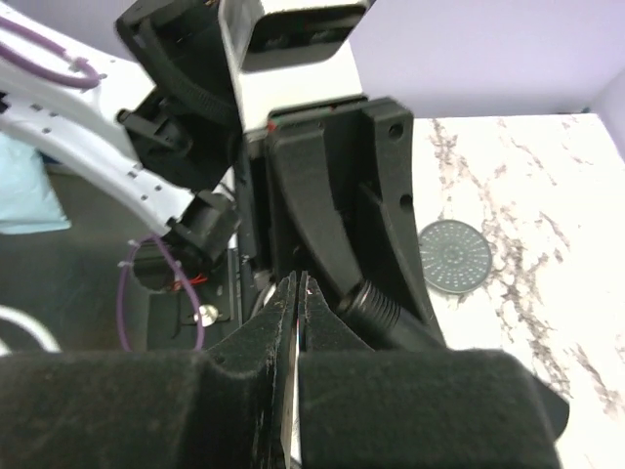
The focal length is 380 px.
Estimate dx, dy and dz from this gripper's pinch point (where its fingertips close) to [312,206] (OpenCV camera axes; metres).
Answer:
(0.005, -0.032, 0.009)

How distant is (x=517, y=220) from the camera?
0.65 m

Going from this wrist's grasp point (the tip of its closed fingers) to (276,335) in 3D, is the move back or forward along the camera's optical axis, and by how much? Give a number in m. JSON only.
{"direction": "back", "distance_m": 0.057}

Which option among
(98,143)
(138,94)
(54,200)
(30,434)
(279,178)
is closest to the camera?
(30,434)

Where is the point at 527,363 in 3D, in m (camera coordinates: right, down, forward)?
(0.308, 0.184, 0.549)

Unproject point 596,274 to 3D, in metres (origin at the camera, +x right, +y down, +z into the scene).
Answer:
(0.461, 0.061, 0.622)

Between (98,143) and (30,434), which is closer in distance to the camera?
(30,434)

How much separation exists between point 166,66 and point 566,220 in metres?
0.70

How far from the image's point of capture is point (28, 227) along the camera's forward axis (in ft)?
1.82

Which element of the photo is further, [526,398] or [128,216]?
[128,216]

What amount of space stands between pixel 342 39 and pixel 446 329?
19.53 inches

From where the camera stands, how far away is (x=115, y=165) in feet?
1.31

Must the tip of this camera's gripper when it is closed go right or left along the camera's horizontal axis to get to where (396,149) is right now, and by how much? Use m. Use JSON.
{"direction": "right", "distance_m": 0.042}

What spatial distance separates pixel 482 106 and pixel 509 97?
51 mm

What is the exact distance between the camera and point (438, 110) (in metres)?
0.77

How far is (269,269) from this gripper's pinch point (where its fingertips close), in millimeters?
58

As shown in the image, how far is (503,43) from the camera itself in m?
0.64

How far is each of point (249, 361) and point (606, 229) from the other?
788 mm

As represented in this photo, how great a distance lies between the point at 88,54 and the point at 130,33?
0.13m

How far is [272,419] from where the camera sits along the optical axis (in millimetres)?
82

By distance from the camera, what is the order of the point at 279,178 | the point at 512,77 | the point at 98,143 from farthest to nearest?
1. the point at 512,77
2. the point at 98,143
3. the point at 279,178

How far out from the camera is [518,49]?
655 mm

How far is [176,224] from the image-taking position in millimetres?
426

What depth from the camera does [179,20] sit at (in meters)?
0.18

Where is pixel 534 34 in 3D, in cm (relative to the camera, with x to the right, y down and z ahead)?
(36.6, -33.7, 63.2)

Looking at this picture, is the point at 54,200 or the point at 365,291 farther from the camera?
the point at 54,200
